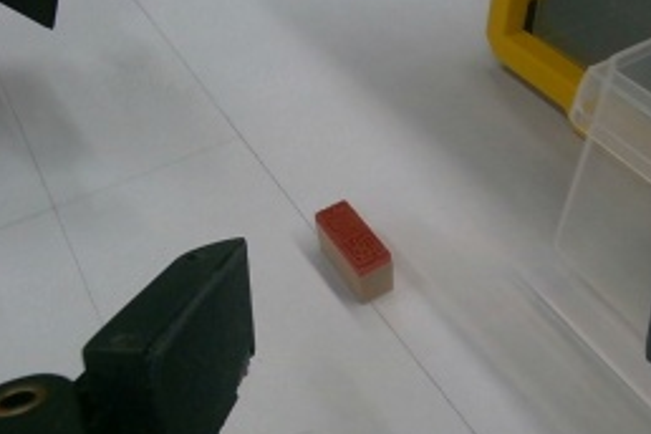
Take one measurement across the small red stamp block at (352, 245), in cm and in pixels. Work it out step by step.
Actual size ≈ 4.0 cm
Edge pixels: (326, 210), (386, 291)
Size in the image = √((386 - 326)² + (291 - 210)²) = 101 px
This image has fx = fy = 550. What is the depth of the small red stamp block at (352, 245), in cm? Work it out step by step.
Distance from the camera = focal length · actual size / size in the image = 550 · 4.0 / 101 = 21.8 cm
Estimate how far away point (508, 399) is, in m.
0.198
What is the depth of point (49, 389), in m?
0.063
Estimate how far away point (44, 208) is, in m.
0.250
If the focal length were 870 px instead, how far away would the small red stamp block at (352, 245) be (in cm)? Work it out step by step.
Distance from the camera = focal length · actual size / size in the image = 870 · 4.0 / 101 = 34.5 cm
